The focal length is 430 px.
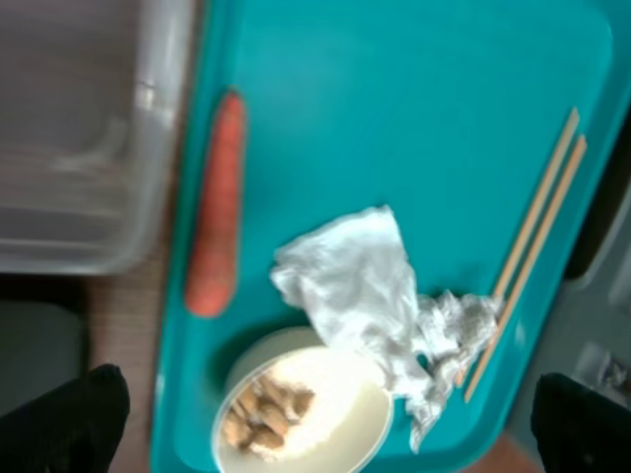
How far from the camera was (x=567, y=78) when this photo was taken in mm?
300

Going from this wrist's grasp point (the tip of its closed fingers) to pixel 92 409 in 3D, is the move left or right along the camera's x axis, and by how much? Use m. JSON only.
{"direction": "left", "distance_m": 0.046}

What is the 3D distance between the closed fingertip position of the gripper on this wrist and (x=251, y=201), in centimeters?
18.1

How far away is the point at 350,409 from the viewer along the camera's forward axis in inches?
12.27

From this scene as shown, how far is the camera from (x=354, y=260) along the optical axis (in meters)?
0.268

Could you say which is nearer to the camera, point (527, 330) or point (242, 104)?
point (242, 104)

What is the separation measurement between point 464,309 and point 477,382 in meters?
0.108

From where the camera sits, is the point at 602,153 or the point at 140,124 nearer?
the point at 140,124

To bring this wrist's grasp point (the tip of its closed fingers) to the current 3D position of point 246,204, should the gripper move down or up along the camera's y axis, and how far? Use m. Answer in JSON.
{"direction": "up", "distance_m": 0.054}

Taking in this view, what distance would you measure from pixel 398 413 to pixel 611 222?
0.229 metres

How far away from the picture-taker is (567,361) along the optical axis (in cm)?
34.2

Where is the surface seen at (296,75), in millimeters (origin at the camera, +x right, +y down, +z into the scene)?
(-11, -93, 246)

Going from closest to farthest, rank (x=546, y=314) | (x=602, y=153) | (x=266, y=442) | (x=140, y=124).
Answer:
1. (x=140, y=124)
2. (x=266, y=442)
3. (x=602, y=153)
4. (x=546, y=314)

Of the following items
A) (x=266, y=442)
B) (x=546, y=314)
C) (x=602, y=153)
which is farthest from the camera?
(x=546, y=314)

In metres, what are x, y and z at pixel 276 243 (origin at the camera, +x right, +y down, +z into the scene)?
(-0.025, 0.005, 0.276)

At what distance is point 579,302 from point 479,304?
0.098 m

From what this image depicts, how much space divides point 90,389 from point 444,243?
272 millimetres

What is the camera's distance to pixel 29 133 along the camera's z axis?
21.8 centimetres

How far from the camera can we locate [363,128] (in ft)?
0.880

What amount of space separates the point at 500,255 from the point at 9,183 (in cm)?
32.6

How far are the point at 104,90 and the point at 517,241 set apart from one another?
301 millimetres

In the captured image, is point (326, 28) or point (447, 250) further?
point (447, 250)

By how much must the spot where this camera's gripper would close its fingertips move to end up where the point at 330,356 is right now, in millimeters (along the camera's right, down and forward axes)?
(8, 51, 206)

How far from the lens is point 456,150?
11.53 inches

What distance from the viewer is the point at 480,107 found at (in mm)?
287

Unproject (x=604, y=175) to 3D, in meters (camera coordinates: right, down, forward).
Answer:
(0.228, -0.048, 0.326)

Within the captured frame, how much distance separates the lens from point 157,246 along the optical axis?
0.845 feet
